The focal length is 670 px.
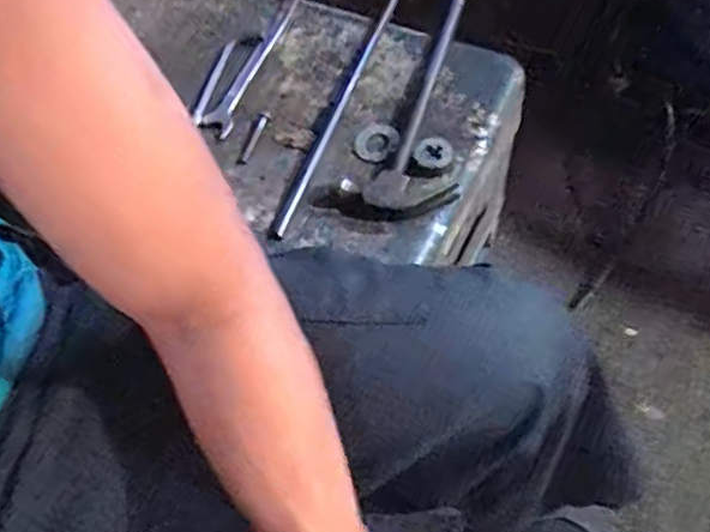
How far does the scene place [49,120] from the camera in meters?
0.251

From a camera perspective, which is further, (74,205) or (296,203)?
(296,203)

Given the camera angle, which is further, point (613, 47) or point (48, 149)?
point (613, 47)

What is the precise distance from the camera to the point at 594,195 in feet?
3.405

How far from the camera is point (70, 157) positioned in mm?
260

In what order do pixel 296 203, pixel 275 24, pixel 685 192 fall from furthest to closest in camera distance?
pixel 685 192 → pixel 275 24 → pixel 296 203

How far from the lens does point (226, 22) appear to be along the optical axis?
0.756 m

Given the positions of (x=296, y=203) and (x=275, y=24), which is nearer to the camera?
(x=296, y=203)

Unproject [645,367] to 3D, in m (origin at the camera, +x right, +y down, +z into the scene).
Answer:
(0.402, 0.140, 0.896)

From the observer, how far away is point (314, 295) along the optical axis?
1.354 ft

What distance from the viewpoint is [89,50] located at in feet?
0.809

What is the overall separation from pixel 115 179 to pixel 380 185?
0.345 meters

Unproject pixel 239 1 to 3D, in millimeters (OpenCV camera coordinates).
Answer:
(-127, -294, 760)

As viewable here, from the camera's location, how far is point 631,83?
1.176 metres

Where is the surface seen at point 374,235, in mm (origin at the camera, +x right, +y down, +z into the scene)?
(18, -27, 590)

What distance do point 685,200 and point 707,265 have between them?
0.387 ft

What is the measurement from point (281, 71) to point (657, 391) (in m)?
0.635

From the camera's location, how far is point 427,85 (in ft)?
2.197

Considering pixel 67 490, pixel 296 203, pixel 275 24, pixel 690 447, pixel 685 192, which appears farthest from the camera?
pixel 685 192

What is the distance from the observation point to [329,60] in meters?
0.714

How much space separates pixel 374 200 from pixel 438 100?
14.6 cm

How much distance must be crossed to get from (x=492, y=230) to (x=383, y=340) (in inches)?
13.98

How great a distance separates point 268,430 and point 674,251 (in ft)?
2.723
